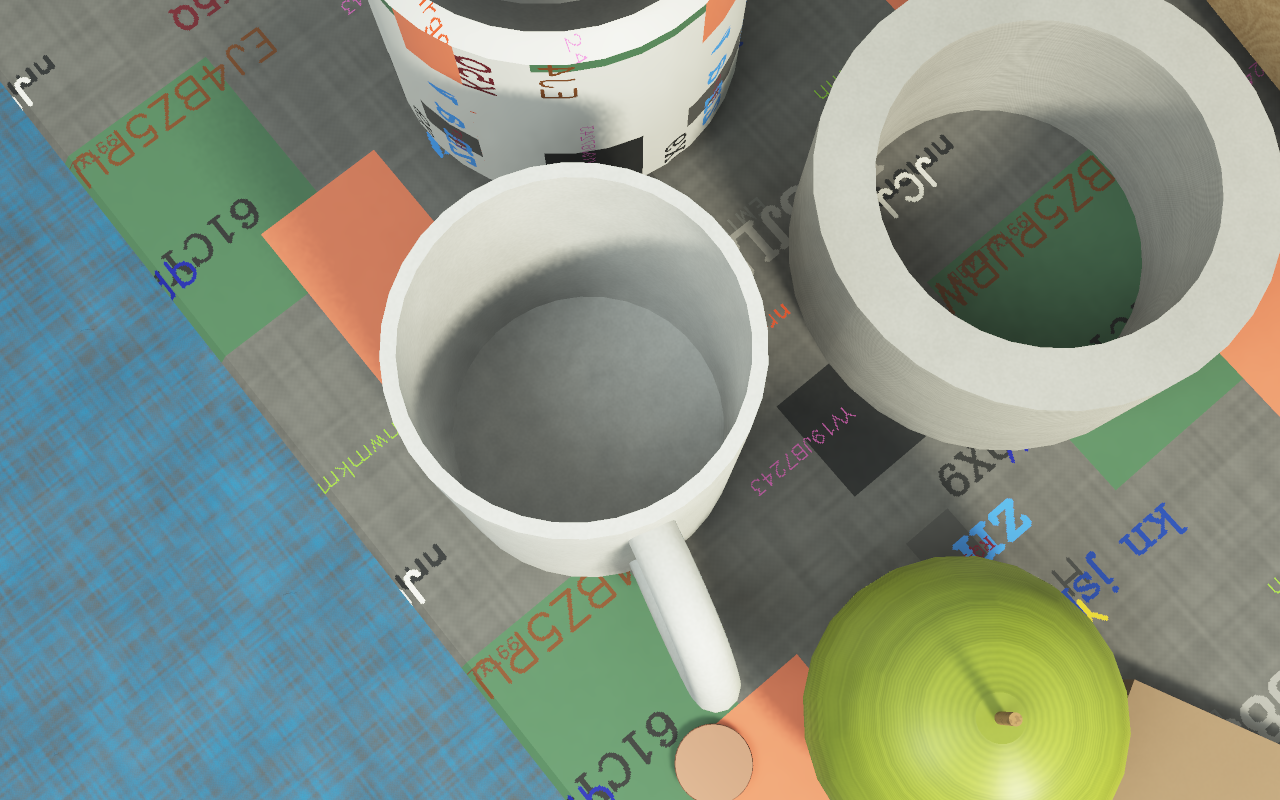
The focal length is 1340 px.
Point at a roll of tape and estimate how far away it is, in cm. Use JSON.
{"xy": [1122, 111], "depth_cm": 32.3}
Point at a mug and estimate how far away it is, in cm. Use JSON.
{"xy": [584, 382], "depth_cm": 32.8}
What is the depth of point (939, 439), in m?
0.33
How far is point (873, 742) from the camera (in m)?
0.26
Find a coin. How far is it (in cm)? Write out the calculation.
Pixel: (713, 763)
Opposite edges: (674, 761), (752, 761)
Apparent size = 752 − 674 = 78 px
True size ≈ 1.8 cm
Distance from the camera = focal length × true size ÷ apparent size = 1340 × 1.8 ÷ 78 = 30.9 cm
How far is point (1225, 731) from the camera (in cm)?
30.8
